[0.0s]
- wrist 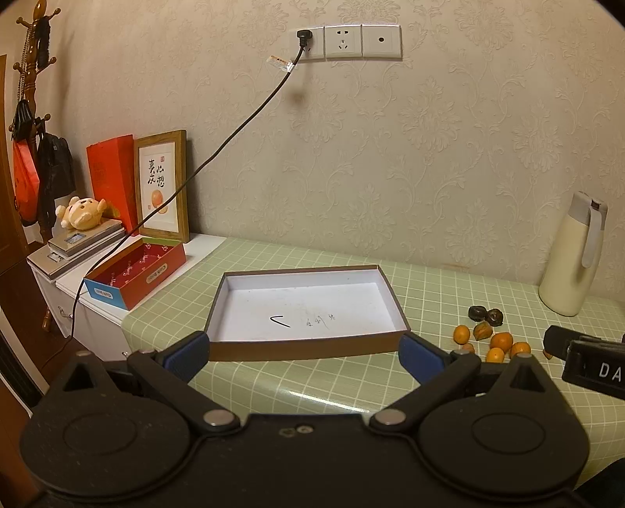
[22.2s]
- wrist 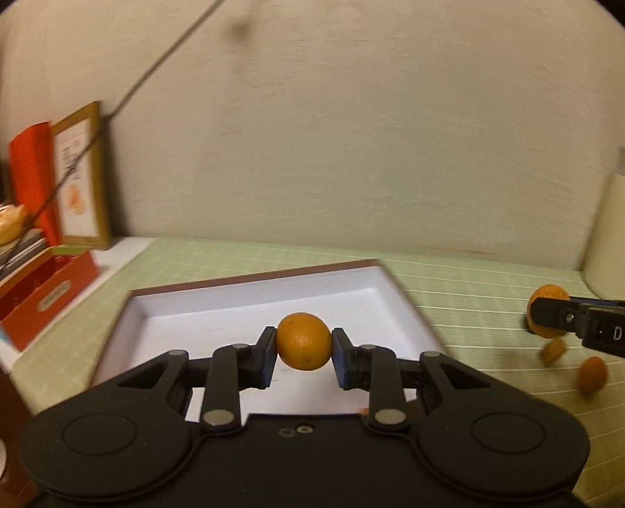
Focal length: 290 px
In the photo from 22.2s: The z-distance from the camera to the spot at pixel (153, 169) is 526 mm.
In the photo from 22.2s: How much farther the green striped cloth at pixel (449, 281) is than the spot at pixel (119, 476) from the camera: 357 mm.
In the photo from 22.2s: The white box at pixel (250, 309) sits 356 mm from the camera.
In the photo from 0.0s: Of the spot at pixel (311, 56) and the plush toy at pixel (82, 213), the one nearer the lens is the spot at pixel (311, 56).
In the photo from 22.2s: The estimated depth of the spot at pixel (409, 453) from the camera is 48 mm.
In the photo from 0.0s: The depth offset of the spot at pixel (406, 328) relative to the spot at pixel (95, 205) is -393 mm.
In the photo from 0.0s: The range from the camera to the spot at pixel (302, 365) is 430 mm.
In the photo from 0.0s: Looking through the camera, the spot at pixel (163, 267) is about 647 mm away.
